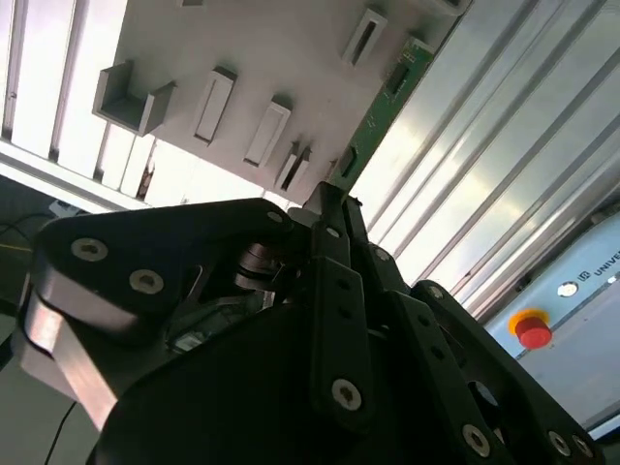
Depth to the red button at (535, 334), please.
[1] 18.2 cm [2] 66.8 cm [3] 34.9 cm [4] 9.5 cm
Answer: 3
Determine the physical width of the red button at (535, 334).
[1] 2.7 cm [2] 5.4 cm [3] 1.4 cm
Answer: 1
